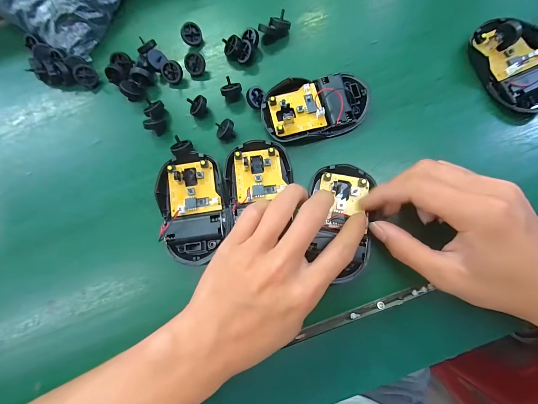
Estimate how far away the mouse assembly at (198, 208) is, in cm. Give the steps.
Edge pixels: (190, 151), (202, 264)
Physical size: about 10.1 cm
Apparent size = sqrt((202 - 190)^2 + (264 - 151)^2) = 114 px
Focal length: about 250 px
Distance = focal length * physical size / apparent size = 250 * 10.1 / 114 = 22.1 cm
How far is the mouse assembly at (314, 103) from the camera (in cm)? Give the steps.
Edge pixels: (260, 112), (369, 100)
Physical size: about 10.1 cm
Apparent size = sqrt((369 - 260)^2 + (112 - 100)^2) = 110 px
Distance = focal length * physical size / apparent size = 250 * 10.1 / 110 = 23.0 cm
